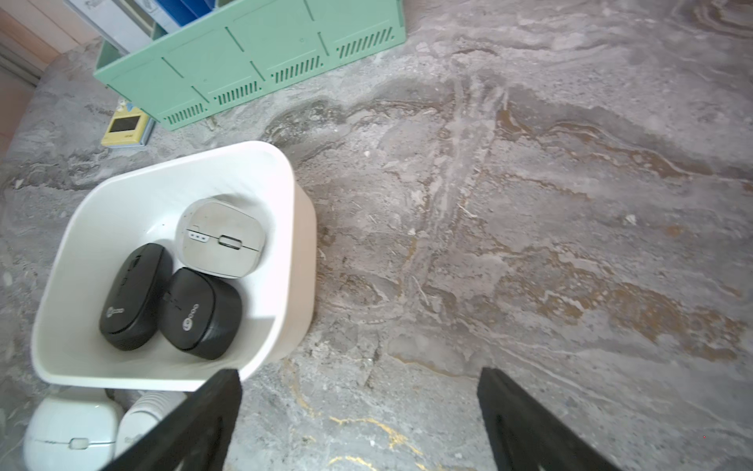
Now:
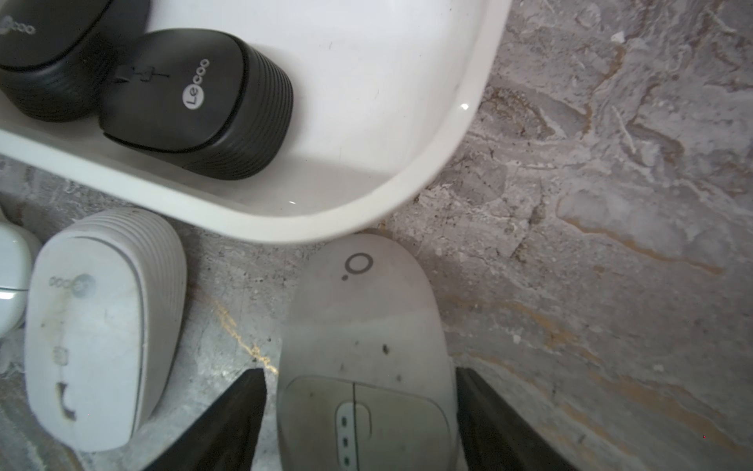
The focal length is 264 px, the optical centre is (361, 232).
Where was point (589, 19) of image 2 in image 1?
[395, 223]
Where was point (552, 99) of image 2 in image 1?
[379, 277]
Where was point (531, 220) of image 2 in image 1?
[374, 359]
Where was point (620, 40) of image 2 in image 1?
[413, 233]
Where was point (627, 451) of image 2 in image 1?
out of view
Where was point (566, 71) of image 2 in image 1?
[385, 258]
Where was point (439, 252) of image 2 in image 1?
[325, 387]
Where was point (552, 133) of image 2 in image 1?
[381, 299]
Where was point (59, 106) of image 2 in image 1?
[132, 333]
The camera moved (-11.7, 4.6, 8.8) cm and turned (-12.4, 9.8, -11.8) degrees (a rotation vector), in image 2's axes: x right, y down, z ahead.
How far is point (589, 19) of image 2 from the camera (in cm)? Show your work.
Match in image 1: (395, 223)
Lens distortion: small, but non-square pixels can throw off triangulation
Depth by eye ≈ 13.1 cm
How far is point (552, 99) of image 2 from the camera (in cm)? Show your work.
Match in image 1: (379, 277)
Lens distortion: small, but non-square pixels can throw off triangulation
Depth by eye ≈ 12.7 cm
